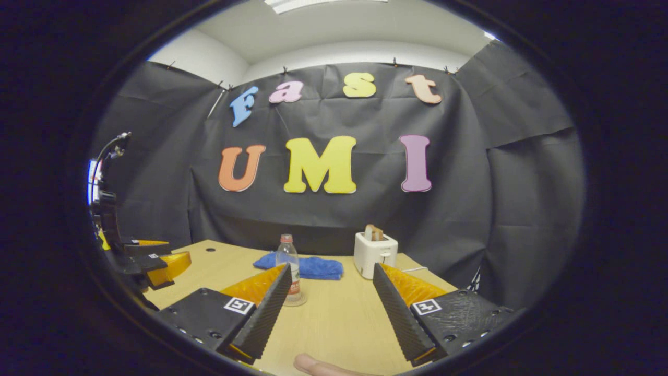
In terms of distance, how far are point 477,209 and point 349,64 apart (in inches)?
52.27

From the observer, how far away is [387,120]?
788mm

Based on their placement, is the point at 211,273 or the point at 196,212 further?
the point at 196,212

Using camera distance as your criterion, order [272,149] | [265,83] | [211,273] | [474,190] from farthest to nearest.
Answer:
[265,83] → [272,149] → [474,190] → [211,273]

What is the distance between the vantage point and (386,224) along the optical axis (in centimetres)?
73.8

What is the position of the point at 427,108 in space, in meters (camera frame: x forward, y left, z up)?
(0.718, -0.506, 0.517)

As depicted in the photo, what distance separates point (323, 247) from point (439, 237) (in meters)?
0.56

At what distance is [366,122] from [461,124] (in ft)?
1.73

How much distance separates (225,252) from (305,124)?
36.20 inches

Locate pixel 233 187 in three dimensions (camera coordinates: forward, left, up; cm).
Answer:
(92.0, 63.7, 3.5)

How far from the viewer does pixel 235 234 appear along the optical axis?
883mm

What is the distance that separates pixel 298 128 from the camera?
0.89 metres

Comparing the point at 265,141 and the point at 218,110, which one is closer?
the point at 265,141

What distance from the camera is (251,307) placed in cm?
6.0

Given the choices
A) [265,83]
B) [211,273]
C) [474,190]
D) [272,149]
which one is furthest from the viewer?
[265,83]

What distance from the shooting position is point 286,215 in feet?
2.71

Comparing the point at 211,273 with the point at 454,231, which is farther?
the point at 454,231

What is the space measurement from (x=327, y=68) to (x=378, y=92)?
482 mm

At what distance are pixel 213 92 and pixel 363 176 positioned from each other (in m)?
1.77

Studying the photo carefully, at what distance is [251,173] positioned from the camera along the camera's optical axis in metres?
0.91

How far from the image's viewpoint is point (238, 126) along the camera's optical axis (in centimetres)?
101.7

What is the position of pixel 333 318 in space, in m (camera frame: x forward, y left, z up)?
(0.306, 0.005, -0.356)

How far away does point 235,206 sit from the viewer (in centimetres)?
89.7
